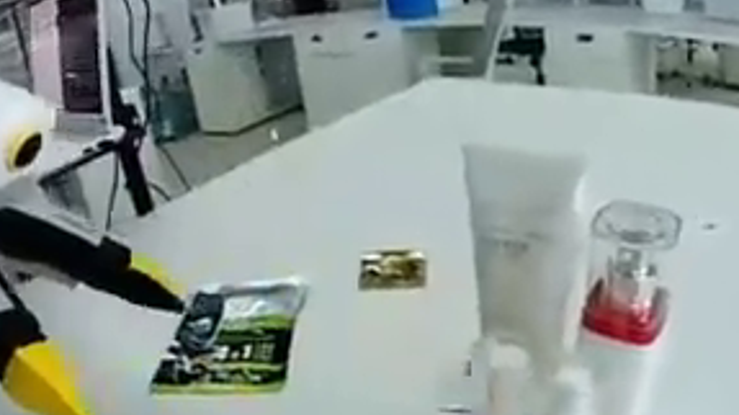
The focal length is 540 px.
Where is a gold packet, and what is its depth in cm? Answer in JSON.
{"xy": [392, 269], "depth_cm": 53.0}
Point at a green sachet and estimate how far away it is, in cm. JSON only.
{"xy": [233, 336], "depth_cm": 47.4}
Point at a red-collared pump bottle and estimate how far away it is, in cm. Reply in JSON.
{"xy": [624, 310], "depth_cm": 20.7}
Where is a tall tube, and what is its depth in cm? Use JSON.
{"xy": [523, 248], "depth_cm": 24.3}
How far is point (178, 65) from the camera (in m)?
3.924
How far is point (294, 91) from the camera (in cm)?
402.5
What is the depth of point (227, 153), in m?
3.539
